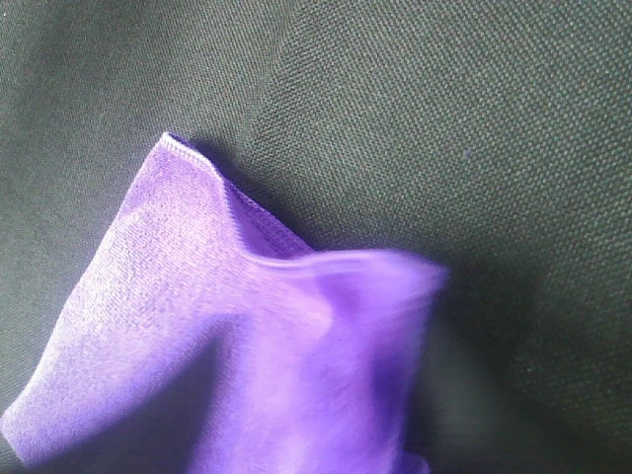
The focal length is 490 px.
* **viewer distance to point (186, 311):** 6.7 in
